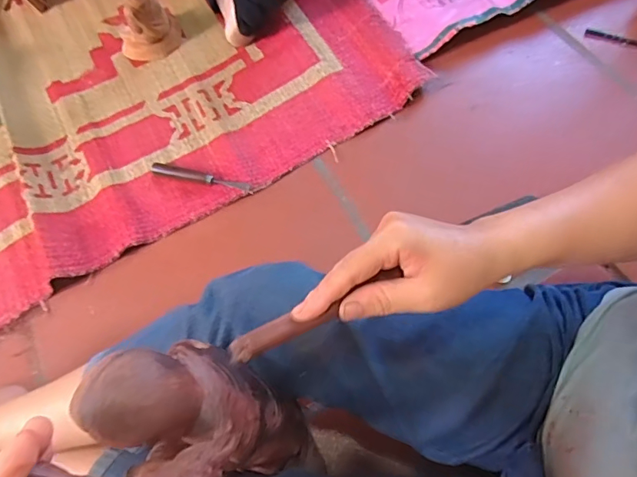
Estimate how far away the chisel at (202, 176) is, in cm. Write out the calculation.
Endpoints: (151, 167), (254, 187)
Real size ≈ 17.4 cm
Size in the image = √((254 − 151)² + (187 − 167)²) = 105 px
Focal length ≈ 460 px
Distance from the camera = focal length × real size ÷ size in the image = 460 × 17.4 ÷ 105 = 76.2 cm
